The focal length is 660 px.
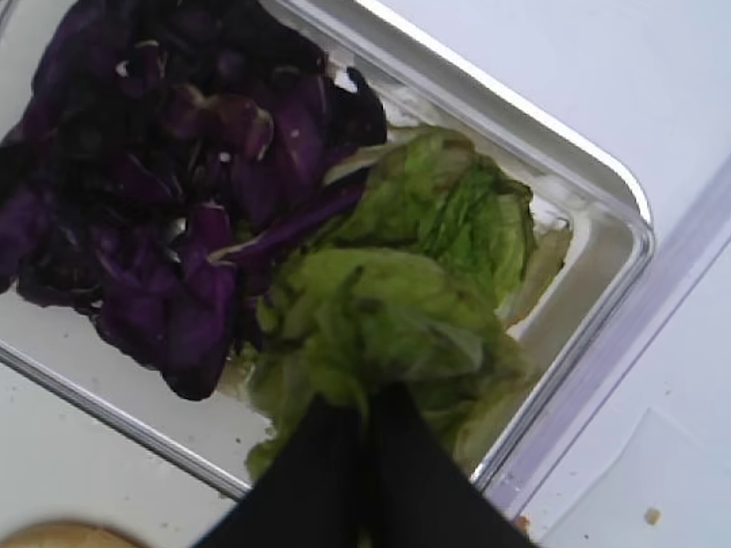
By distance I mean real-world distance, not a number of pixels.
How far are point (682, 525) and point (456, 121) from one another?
0.176 metres

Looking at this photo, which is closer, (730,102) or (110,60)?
(110,60)

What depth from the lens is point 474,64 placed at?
22.4 cm

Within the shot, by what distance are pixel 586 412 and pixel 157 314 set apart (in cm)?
15.9

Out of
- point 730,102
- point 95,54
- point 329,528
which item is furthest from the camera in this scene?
point 730,102

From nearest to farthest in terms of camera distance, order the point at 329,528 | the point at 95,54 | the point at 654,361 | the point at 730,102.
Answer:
the point at 329,528 → the point at 95,54 → the point at 730,102 → the point at 654,361

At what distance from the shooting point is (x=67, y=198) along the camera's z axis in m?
0.207

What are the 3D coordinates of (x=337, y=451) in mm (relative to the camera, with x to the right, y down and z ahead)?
(-4, 24, 90)

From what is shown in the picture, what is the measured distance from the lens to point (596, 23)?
0.221m

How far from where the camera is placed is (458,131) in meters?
0.205

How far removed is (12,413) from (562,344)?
0.682 feet

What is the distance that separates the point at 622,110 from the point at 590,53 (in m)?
0.022

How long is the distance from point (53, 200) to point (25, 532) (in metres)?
0.138

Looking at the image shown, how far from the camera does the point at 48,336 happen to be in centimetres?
25.0

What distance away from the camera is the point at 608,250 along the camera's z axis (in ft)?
0.731

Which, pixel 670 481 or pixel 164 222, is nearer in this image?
pixel 164 222

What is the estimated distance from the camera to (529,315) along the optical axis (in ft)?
0.774

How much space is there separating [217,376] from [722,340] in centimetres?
18.0

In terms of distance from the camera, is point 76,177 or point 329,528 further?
point 76,177

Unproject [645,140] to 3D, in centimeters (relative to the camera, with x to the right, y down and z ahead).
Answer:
(9.7, -4.6, 22.8)

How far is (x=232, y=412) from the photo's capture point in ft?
0.828

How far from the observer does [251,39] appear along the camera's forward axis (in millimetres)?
205

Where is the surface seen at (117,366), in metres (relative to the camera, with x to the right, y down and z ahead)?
(-0.093, 0.034, 0.251)
